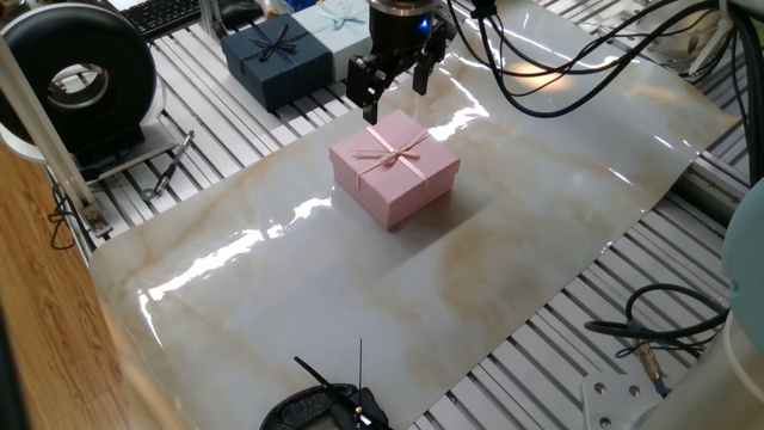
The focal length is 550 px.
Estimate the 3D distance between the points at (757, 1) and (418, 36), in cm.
34.8
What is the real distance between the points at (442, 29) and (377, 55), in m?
0.10
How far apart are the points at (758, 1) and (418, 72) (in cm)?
44.0
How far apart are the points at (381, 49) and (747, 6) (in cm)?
37.6
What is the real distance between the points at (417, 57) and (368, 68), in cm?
7.6
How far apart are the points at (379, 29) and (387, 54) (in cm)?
3.4
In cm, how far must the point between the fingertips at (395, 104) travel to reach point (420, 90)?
4.3
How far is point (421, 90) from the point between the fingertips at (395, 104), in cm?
4.3
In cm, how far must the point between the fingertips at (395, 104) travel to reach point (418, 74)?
5.0
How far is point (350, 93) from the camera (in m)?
0.68
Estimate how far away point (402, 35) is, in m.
0.62
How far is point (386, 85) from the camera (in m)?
0.68
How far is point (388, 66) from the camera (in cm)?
66.8
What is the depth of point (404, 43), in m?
0.63
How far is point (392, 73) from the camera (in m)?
0.67
